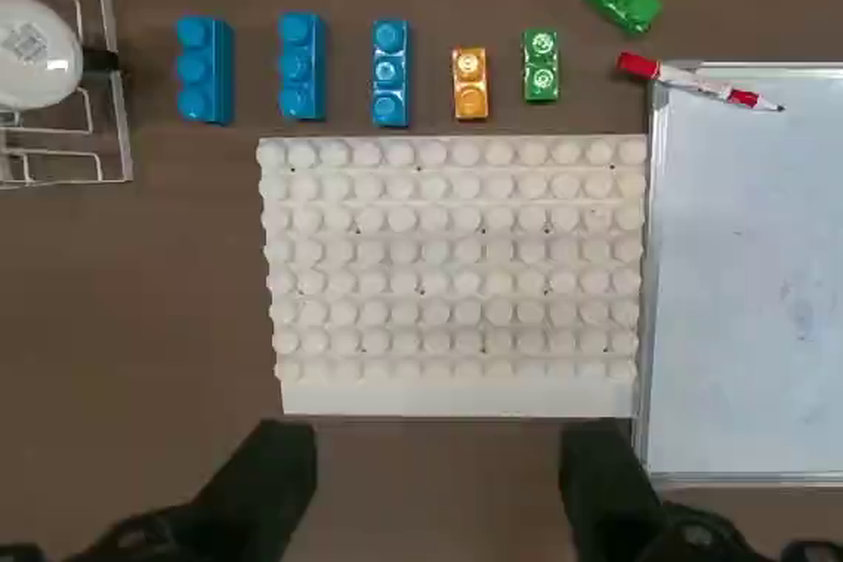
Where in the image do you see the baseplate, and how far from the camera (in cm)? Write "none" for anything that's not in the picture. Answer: (450, 268), 56.9 cm
